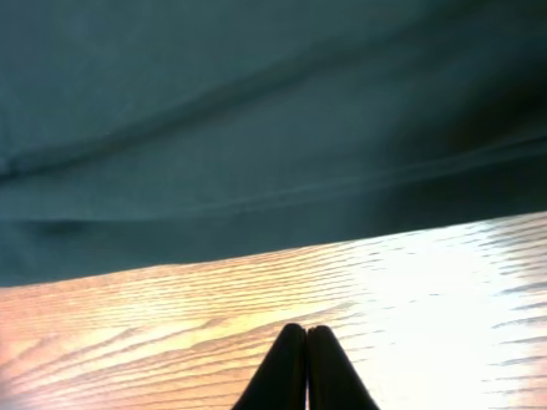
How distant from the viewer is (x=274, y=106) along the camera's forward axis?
0.534ft

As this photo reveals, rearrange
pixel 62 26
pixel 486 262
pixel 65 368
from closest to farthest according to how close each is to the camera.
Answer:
pixel 486 262
pixel 62 26
pixel 65 368

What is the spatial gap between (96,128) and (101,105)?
0.01m

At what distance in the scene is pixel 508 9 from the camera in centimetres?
11.7

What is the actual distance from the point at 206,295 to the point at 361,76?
149 millimetres

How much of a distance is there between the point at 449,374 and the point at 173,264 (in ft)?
0.51

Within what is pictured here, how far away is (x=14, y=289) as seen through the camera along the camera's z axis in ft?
1.03

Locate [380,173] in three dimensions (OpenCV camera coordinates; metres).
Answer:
(0.043, -0.012, 0.157)

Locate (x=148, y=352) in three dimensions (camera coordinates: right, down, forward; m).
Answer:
(-0.084, 0.100, 0.282)

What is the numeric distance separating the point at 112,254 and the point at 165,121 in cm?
10.2

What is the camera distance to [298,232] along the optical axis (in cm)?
18.6

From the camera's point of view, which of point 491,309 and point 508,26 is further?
point 491,309

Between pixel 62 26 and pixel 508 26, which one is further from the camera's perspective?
pixel 62 26

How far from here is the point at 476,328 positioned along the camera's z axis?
0.17 meters

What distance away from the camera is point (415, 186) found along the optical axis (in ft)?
0.51

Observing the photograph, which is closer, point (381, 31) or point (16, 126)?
point (381, 31)

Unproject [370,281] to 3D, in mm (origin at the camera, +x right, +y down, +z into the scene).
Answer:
(45, 35, 183)

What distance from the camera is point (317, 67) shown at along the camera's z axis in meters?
0.15

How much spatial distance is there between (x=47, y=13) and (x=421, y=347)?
0.23m

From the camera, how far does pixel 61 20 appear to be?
0.607 feet

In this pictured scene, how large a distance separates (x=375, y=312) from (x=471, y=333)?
0.04 m

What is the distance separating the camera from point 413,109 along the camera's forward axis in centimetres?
14.1

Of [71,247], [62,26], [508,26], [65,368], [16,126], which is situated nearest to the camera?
[508,26]
